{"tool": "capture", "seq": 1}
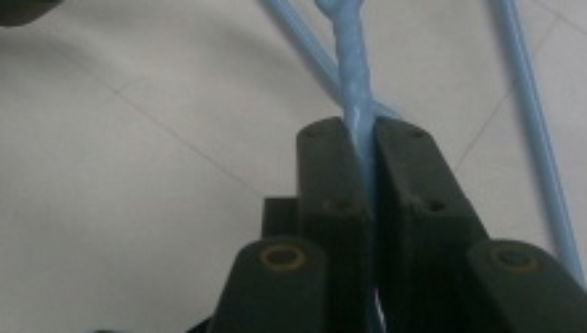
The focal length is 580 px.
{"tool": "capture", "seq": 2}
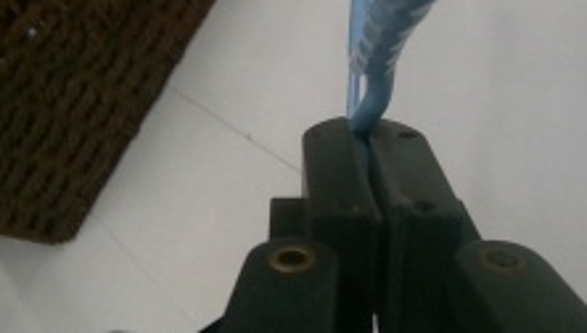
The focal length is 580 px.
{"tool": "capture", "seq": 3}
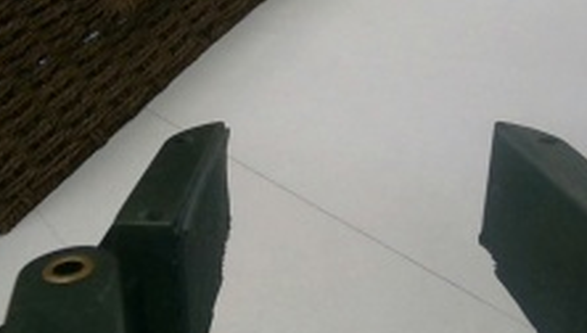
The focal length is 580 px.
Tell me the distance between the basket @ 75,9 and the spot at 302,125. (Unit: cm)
14.9
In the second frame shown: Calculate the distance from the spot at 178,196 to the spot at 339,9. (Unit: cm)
13.5
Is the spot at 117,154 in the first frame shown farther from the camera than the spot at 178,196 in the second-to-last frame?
Nope.
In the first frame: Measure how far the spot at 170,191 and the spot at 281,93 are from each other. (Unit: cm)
4.2
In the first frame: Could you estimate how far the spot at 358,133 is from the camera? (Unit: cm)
9.8
